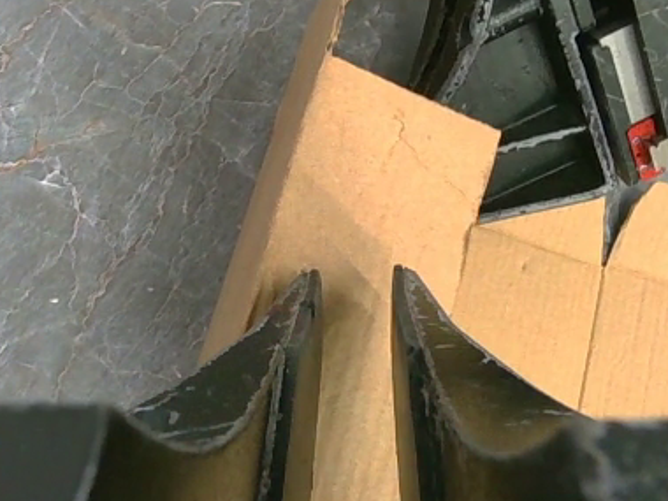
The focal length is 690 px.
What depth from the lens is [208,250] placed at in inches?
9.28

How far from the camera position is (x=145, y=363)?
22.7cm

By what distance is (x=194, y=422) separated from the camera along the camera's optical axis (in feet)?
0.246

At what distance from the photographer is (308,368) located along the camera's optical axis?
117 millimetres

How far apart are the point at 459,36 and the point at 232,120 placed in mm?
94

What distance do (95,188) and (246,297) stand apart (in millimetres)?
100

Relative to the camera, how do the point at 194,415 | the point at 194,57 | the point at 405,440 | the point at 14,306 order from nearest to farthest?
the point at 194,415 → the point at 405,440 → the point at 14,306 → the point at 194,57

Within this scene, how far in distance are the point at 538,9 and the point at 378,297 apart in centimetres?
8.6

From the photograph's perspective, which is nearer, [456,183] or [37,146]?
[456,183]

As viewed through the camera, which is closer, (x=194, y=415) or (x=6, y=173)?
(x=194, y=415)

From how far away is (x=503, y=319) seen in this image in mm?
257

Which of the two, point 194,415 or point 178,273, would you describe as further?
point 178,273

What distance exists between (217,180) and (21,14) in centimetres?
8.5

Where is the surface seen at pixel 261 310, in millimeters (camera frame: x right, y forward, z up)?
(-16, 150, -13)

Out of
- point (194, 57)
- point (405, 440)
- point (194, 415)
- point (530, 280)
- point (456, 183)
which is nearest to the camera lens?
point (194, 415)

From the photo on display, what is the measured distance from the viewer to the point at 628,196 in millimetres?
280

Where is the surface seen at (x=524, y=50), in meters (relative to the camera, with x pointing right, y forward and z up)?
(0.053, 0.184, 0.055)

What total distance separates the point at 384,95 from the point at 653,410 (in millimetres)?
183

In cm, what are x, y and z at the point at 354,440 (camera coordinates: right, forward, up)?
(0.5, 15.3, -4.1)

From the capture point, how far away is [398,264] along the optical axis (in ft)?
0.529

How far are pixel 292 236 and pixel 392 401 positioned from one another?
0.043 metres

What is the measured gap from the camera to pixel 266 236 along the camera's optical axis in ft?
0.513

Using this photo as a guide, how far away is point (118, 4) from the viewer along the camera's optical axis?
23.7cm
